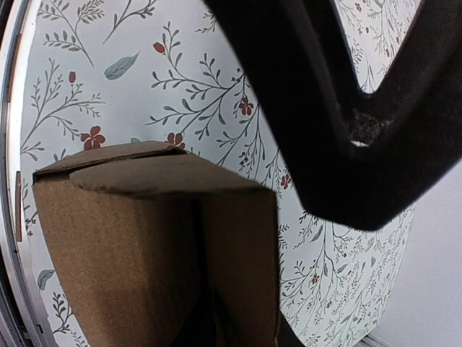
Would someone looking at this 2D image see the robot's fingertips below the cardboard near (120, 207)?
Yes.
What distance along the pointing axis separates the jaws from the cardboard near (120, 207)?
0.023 meters.
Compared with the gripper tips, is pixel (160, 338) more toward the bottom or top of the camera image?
Bottom.
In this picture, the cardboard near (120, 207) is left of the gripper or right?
Left.
